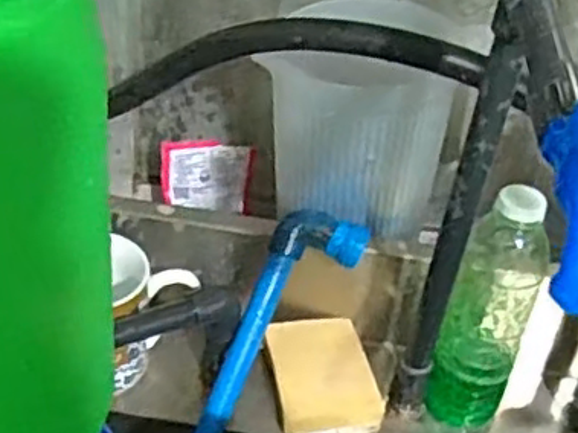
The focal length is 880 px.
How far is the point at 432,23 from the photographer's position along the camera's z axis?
2.224 ft

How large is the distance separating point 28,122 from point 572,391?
22.10 inches

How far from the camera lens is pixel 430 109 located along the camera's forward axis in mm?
654

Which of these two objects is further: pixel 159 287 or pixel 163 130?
pixel 163 130

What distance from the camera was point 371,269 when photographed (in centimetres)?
72.1

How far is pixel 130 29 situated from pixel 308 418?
36.5 cm

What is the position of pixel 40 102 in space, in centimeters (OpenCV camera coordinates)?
(-9.9, -4.5, 34.9)

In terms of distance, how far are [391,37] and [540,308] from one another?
28.0 centimetres

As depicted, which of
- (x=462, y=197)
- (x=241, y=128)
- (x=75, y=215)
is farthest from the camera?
(x=241, y=128)

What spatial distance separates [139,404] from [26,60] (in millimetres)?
432

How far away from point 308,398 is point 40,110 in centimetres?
38.2

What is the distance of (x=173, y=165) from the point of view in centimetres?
79.6

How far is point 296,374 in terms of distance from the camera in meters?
0.679

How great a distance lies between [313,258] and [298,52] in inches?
6.75

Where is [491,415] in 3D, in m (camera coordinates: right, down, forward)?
(0.159, 0.156, 0.694)

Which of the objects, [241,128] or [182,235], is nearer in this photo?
[182,235]

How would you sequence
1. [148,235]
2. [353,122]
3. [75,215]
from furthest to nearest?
[148,235] → [353,122] → [75,215]

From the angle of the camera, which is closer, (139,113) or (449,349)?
(449,349)

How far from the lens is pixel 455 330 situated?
0.642 m

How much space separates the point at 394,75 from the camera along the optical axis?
2.045 ft

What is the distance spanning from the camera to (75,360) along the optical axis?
45.0 centimetres

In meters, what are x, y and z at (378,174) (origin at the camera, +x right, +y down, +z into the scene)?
(0.068, -0.032, 0.672)

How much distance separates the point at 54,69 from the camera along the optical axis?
0.351 metres
